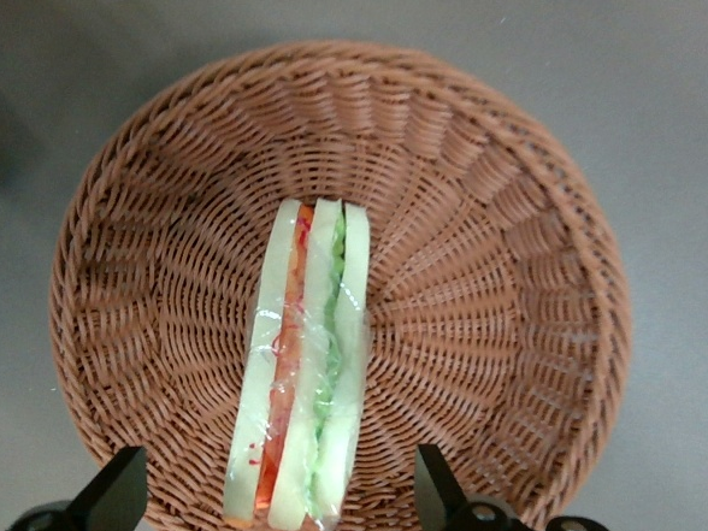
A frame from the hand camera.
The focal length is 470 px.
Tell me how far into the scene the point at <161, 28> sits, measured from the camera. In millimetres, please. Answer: 263 millimetres
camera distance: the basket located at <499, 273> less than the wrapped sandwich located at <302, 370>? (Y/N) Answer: N
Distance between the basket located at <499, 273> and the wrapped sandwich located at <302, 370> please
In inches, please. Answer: 5.0 inches
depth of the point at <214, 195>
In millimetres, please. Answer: 266 millimetres
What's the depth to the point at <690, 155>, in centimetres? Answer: 25.1 centimetres
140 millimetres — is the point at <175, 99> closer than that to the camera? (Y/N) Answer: N
